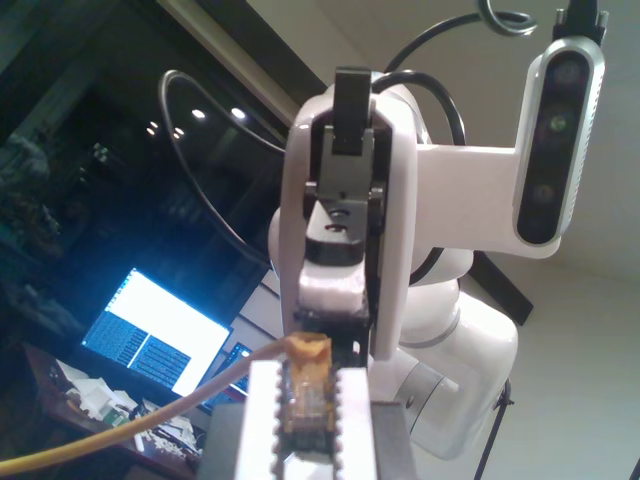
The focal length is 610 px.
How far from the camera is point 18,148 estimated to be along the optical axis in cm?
227.1

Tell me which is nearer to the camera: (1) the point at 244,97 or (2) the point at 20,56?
(2) the point at 20,56

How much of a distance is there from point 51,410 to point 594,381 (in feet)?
7.281

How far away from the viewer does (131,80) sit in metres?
2.387

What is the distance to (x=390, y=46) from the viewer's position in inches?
85.17

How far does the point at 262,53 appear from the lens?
229.0cm

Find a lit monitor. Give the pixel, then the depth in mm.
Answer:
[150,345], 2170 mm

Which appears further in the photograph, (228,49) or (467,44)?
(228,49)

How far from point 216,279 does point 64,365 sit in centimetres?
71.9

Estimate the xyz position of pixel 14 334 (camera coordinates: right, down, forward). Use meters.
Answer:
(-1.106, 0.324, 2.219)

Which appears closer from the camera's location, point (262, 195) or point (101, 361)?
point (101, 361)

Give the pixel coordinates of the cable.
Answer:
(299, 350)

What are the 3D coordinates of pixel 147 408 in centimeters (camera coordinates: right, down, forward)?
(-59.8, 56.4, 211.3)

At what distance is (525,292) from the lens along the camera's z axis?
3.192 m

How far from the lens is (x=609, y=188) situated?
2.327 m

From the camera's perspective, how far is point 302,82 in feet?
7.523

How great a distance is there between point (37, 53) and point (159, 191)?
65.8 cm

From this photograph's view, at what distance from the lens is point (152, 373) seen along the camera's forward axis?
7.140ft

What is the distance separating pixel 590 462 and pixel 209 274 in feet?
5.685
